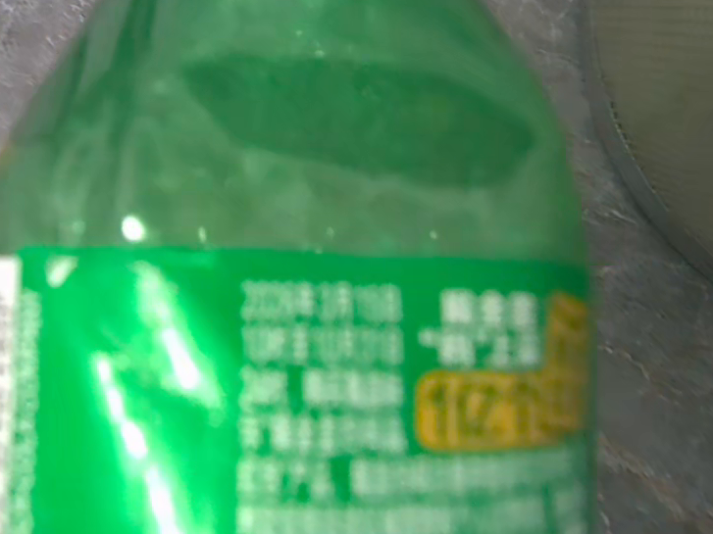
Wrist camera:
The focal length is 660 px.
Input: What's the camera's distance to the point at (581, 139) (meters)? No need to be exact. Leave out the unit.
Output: 0.25
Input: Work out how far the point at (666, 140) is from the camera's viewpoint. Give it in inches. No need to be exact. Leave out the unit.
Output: 8
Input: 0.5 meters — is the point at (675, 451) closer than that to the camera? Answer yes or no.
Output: yes
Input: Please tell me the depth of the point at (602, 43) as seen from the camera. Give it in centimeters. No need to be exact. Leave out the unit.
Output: 24
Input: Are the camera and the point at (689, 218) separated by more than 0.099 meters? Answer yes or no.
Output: yes
